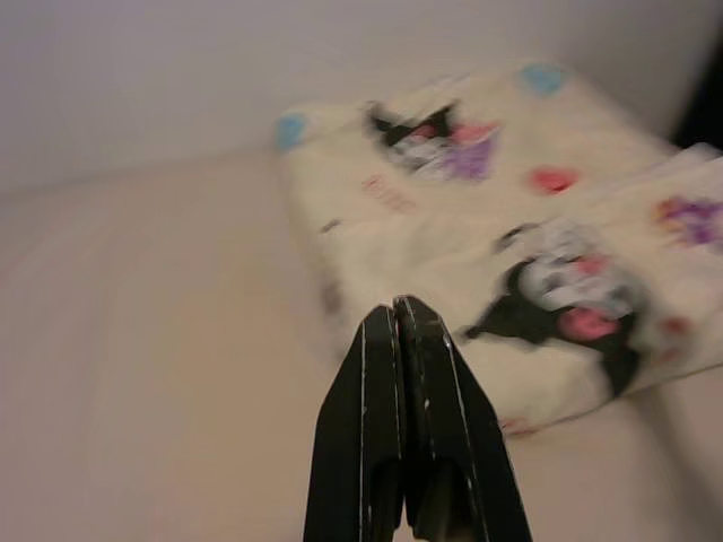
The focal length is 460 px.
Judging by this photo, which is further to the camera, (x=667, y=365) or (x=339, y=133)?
(x=339, y=133)

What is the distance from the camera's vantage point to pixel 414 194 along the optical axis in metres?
0.759

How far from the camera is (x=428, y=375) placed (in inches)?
3.04

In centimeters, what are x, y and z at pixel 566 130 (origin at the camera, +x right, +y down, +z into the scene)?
(37.2, -26.2, 86.5)

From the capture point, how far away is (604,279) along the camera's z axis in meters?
0.526

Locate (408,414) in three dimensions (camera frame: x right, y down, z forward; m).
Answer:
(0.007, 0.024, 0.076)

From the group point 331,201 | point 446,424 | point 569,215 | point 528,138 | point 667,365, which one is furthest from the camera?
point 528,138

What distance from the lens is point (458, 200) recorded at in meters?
0.767

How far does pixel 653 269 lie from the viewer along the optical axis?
543mm

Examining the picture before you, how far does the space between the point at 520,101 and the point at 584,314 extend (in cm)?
57.9

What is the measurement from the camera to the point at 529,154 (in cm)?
83.4

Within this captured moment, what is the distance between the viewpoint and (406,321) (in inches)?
3.56

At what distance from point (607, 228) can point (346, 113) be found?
1.743 ft

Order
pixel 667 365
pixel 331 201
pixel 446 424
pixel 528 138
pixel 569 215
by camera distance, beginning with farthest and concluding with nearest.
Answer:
pixel 528 138
pixel 331 201
pixel 569 215
pixel 667 365
pixel 446 424

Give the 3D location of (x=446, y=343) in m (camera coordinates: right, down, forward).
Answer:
(0.014, 0.013, 0.084)

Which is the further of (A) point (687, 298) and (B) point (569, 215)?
(B) point (569, 215)

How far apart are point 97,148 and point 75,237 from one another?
196 mm

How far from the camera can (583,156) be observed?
0.821m

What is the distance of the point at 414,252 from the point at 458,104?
0.506m

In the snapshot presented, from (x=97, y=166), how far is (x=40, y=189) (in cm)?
12.0

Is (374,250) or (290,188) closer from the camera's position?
(374,250)

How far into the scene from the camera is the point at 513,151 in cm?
83.7
